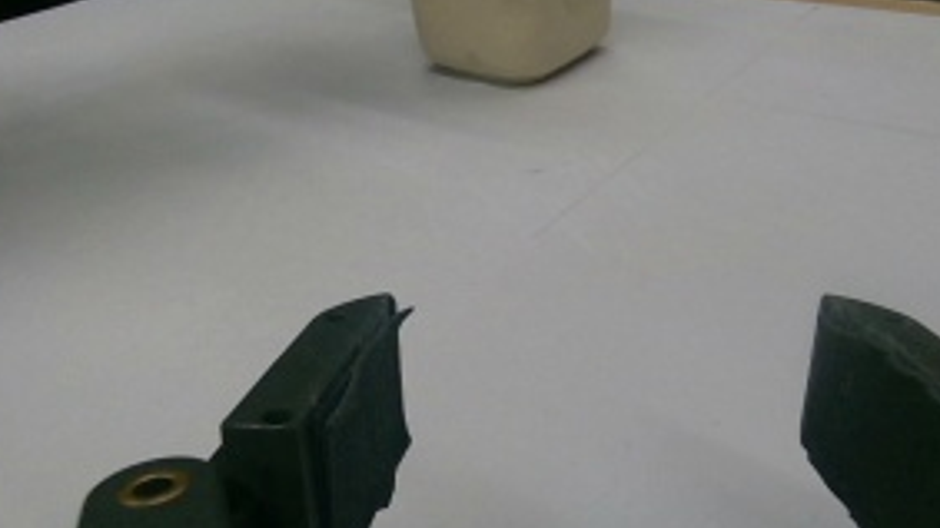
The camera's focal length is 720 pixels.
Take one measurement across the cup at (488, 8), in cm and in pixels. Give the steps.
Physical span ≈ 9.5 cm
Opposite edges: (413, 8), (609, 8)
Span in pixels = 609 - 413 = 196 px
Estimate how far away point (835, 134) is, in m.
0.28
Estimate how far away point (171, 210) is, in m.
0.27
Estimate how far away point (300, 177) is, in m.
0.29
